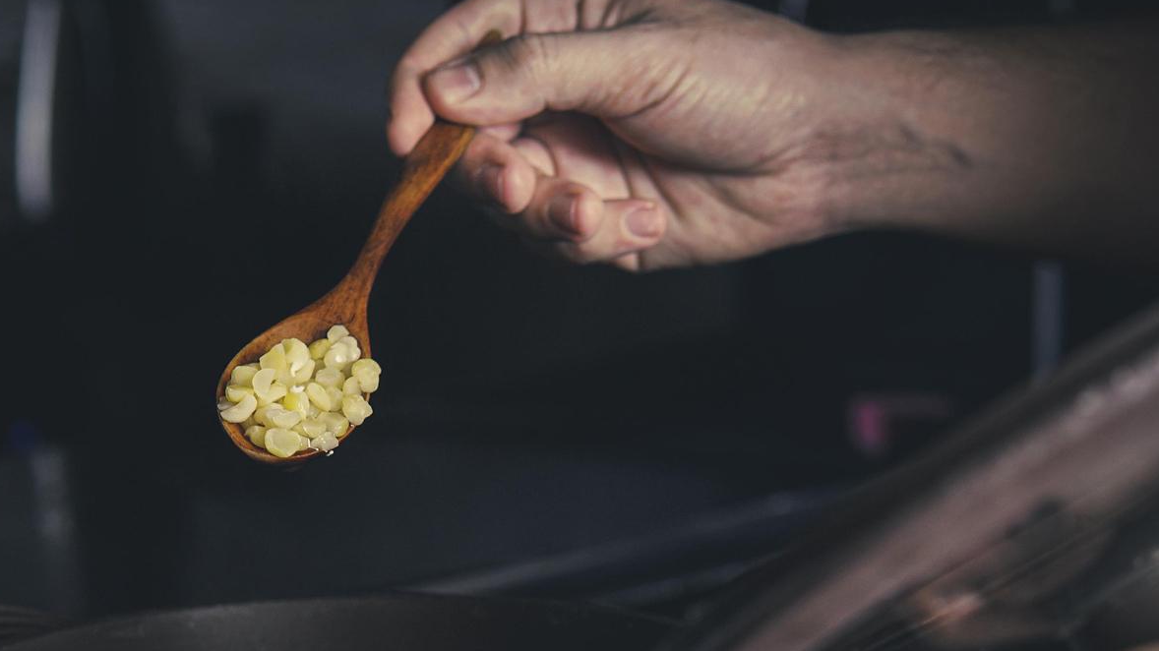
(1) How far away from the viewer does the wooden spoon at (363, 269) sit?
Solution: 0.785 m
